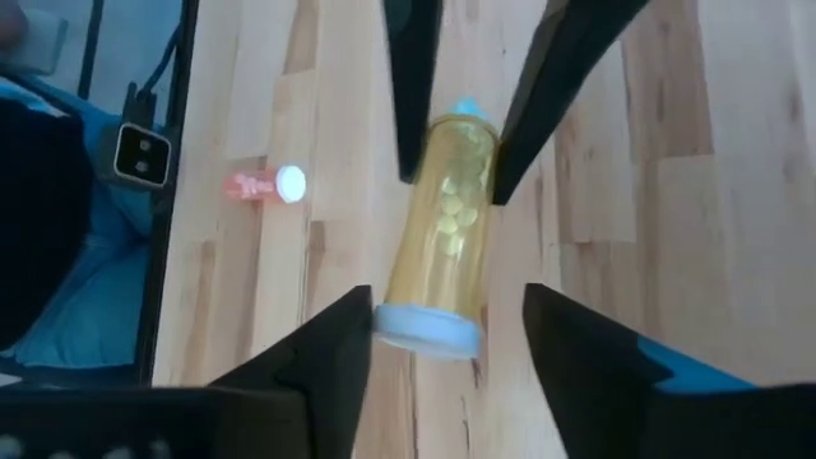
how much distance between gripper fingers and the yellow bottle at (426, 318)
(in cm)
2.3 cm
